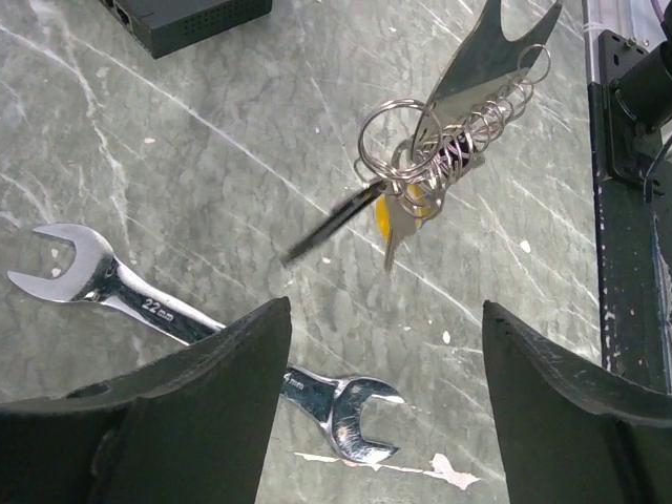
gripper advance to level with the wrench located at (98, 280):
2.2 in
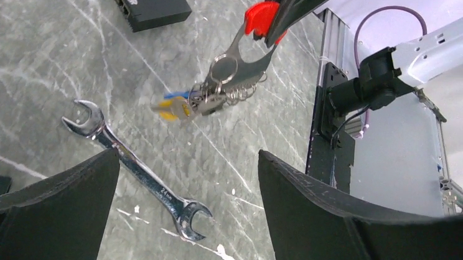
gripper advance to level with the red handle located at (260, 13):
4.3 in
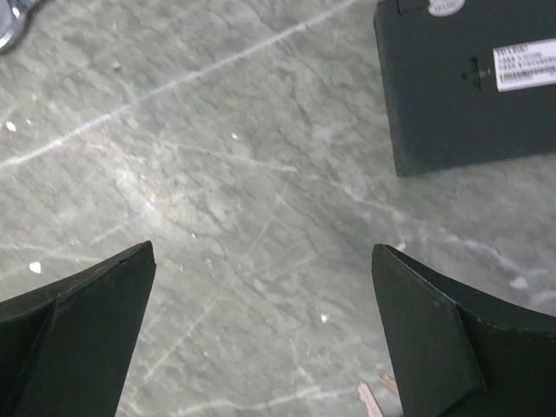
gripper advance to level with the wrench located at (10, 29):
7.4 in
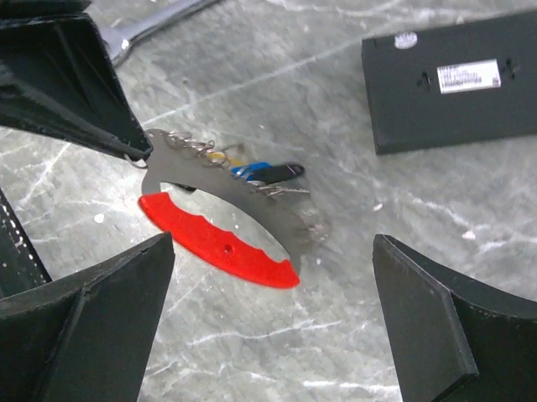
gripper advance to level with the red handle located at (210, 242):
1.5 in
